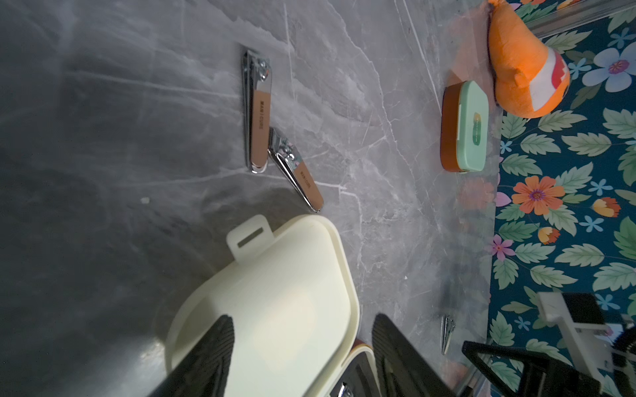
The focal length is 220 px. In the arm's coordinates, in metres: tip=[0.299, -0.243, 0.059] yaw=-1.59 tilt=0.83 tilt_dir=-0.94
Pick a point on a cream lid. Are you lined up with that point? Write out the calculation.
Cream lid: at (275, 275)
Where the gripper would land, going straight down: (266, 298)
Error right in the image ≈ 0.007 m
Error up in the image ≈ 0.010 m
Image right, in the arm's axes = (cos(yaw), sin(yaw)) = (cos(-1.59), sin(-1.59)) = (-0.019, -1.000)
Image up, in the arm's axes = (-sin(yaw), cos(yaw)) = (1.000, -0.019)
Move = error right × image right + error up × image up = 0.007 × (-0.019, -1.000) + 0.010 × (1.000, -0.019) = (0.010, -0.007) m
New position = tip + move = (0.299, -0.243) + (0.010, -0.007) = (0.309, -0.250) m
Length of the move = √(0.010² + (-0.007)²) = 0.012 m
Lined up (within 0.02 m)? 0.012 < 0.02, so yes
